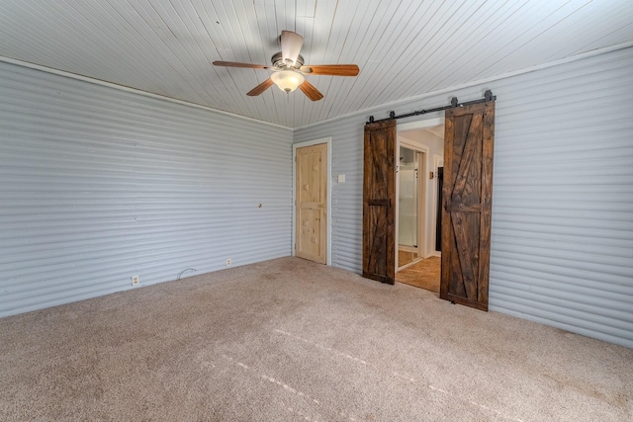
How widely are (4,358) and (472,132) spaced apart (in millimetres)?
4916

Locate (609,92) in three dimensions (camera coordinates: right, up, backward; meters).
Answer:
(2.67, 1.08, -2.36)

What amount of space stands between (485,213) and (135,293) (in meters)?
4.49

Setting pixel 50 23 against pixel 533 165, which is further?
pixel 533 165

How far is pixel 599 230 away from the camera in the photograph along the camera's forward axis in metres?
2.42

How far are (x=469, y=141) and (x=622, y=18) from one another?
137cm

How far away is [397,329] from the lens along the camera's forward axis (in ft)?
8.44

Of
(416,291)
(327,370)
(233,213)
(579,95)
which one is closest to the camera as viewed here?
(327,370)

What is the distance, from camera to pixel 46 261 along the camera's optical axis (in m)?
2.95

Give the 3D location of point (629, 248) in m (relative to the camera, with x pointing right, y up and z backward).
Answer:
(2.79, -0.33, -2.30)

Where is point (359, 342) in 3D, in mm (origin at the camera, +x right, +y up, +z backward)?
(390, -1192, -2342)

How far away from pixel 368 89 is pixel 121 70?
296cm

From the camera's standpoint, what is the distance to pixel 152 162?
3.71 metres

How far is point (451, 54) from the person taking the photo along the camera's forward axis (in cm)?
254

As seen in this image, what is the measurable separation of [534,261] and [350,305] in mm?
2050

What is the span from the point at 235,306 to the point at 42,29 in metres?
3.15

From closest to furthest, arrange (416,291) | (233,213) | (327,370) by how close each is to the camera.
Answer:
1. (327,370)
2. (416,291)
3. (233,213)

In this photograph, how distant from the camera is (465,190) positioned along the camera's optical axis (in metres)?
3.11

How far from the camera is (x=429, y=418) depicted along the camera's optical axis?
1.54m

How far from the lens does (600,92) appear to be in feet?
7.86

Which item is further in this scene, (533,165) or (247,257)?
(247,257)

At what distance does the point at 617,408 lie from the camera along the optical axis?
163cm

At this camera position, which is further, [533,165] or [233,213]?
[233,213]
